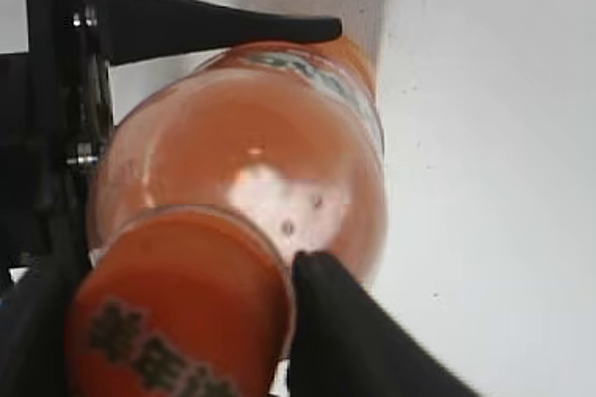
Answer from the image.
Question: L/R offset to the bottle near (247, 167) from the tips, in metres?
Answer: 0.012 m right

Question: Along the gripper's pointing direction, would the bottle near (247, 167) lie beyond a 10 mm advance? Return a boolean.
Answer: True

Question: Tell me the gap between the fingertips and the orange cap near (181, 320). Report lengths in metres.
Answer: 0.019 m

